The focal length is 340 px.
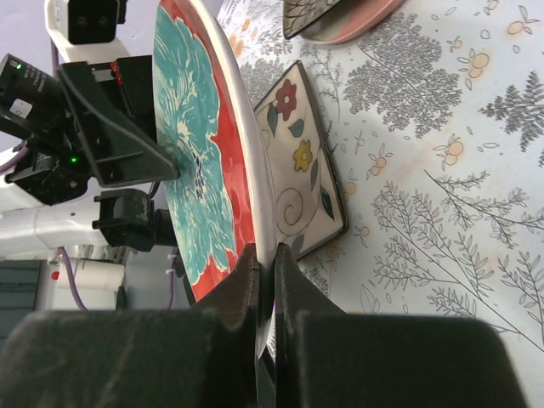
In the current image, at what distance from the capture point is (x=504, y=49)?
210 millimetres

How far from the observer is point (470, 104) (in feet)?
0.732

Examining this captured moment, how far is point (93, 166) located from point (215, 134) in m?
0.133

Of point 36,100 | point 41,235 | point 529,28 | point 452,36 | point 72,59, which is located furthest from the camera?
point 41,235

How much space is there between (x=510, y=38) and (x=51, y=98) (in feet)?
1.226

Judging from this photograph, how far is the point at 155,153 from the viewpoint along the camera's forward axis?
9.67 inches

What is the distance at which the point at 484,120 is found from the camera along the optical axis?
8.44 inches

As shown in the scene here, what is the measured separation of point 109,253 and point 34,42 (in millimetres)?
645

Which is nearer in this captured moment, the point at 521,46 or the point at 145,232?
the point at 521,46

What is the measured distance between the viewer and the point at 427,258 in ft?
0.763

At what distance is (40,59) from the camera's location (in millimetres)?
597

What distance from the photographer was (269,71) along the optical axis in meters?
0.450

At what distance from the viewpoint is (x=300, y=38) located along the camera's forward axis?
1.314 ft

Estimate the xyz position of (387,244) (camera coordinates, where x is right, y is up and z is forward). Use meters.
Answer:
(0.090, -0.029, 0.260)

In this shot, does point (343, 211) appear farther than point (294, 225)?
No

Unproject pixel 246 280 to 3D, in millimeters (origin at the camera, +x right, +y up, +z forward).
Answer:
(-7, -21, 97)

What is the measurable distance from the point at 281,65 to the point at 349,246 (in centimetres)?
26.0

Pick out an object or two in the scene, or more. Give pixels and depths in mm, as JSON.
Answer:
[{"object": "pink round plate", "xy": [357, 20], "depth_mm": 309}]
